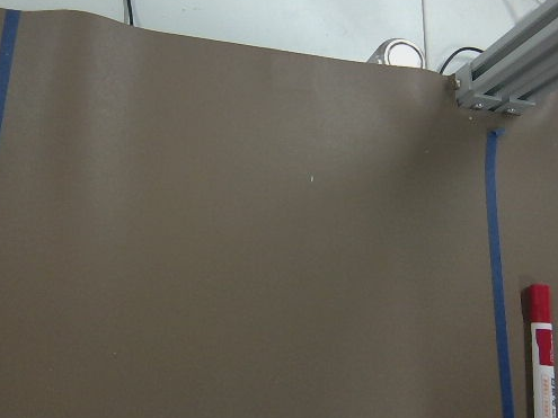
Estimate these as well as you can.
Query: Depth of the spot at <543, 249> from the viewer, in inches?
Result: 18.1in
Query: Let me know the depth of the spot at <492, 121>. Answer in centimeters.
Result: 47.2cm
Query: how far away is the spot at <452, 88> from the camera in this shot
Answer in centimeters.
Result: 46.8cm
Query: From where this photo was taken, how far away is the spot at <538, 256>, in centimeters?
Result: 45.7cm
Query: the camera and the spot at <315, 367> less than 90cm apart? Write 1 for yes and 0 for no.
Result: 1
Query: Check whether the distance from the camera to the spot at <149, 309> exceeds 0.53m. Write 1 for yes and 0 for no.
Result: 0
